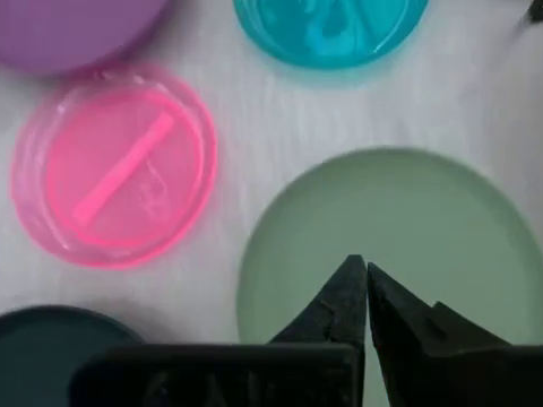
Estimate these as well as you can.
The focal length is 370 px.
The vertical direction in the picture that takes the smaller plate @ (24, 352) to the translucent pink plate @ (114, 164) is up.
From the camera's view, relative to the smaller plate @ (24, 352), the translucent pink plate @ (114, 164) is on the right.
